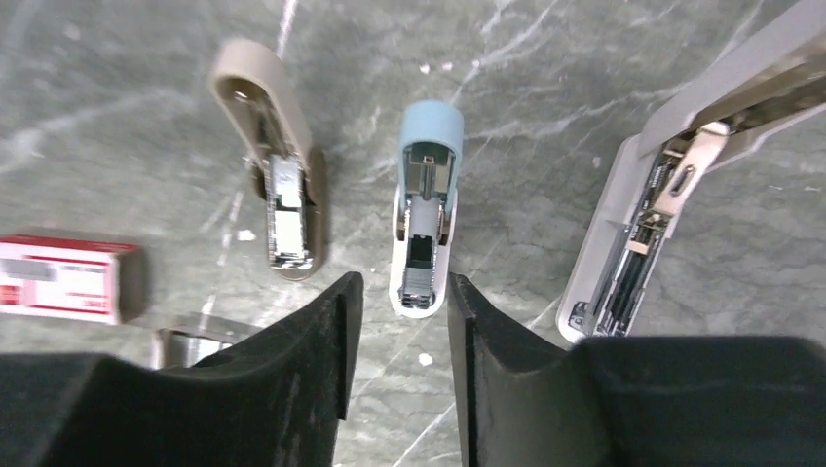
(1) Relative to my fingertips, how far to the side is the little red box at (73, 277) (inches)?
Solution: left 6.5 inches
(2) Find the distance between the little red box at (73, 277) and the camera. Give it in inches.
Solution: 8.1 inches
